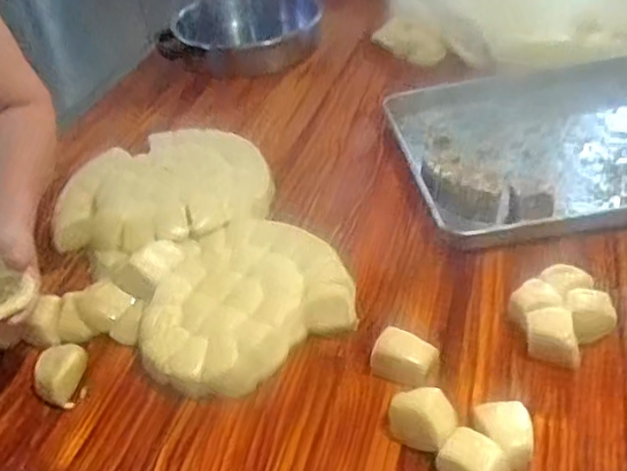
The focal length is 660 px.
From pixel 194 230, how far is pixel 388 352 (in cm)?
33.5

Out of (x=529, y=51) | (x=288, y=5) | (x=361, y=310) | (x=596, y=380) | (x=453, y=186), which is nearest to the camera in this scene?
(x=596, y=380)

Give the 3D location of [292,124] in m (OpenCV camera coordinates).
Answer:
(-0.042, -0.217, 1.286)

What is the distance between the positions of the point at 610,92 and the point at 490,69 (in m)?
0.303

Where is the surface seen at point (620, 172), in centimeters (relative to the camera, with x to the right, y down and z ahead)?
(46.8, -9.5, 99.9)

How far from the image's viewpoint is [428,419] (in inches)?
25.86

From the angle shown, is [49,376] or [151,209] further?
[151,209]

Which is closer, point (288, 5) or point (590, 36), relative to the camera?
point (590, 36)

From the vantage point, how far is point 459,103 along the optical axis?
1128mm

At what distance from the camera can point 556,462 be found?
64.7 cm

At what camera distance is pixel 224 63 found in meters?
1.342

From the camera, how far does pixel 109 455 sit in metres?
0.708

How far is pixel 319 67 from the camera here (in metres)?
1.325

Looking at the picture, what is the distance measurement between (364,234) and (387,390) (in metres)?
0.266

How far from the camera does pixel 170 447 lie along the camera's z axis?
710 mm

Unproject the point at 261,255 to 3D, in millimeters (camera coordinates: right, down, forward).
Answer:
(-69, 27, 866)

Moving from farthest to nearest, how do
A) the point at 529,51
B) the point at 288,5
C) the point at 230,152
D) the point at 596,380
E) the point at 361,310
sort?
the point at 288,5, the point at 529,51, the point at 230,152, the point at 361,310, the point at 596,380

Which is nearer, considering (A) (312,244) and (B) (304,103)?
(A) (312,244)

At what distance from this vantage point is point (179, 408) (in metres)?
0.745

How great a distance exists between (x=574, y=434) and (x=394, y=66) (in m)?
0.951

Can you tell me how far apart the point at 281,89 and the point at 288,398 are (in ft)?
2.414

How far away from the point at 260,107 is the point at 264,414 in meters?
0.713

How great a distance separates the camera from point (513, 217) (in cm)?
92.7
